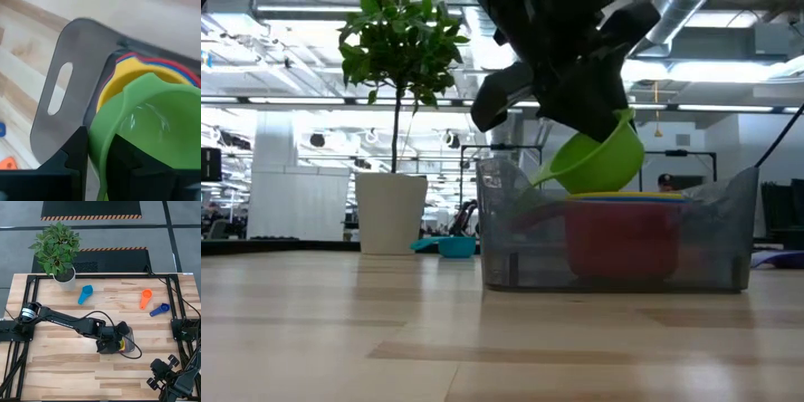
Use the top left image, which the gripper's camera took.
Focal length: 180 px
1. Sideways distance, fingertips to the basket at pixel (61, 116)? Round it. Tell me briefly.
For the basket at pixel (61, 116): 0.03 m left.
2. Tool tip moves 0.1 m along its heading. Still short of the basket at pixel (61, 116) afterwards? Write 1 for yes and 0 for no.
1
